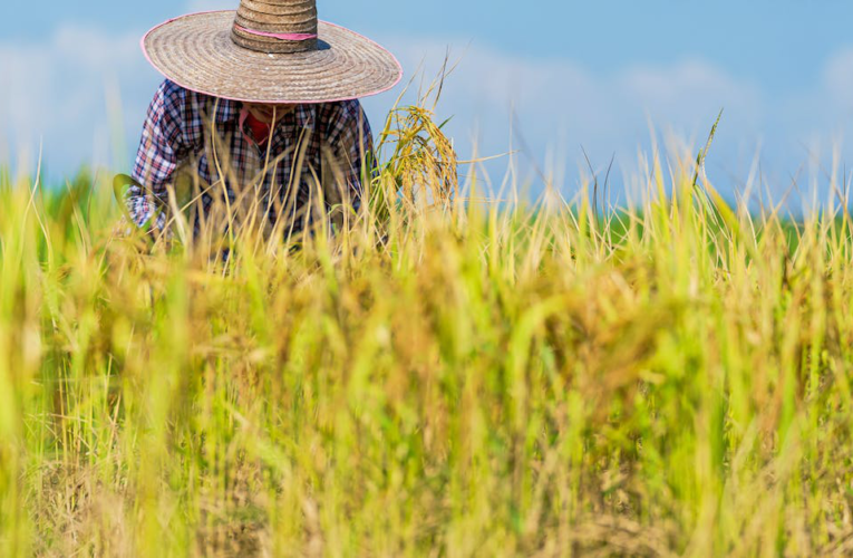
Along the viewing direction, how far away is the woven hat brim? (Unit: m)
Somewhere near 2.50 m.
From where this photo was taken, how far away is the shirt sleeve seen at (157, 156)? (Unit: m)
Somewhere near 2.67 m.
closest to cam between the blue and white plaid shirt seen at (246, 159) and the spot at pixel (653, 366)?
Should be the spot at pixel (653, 366).
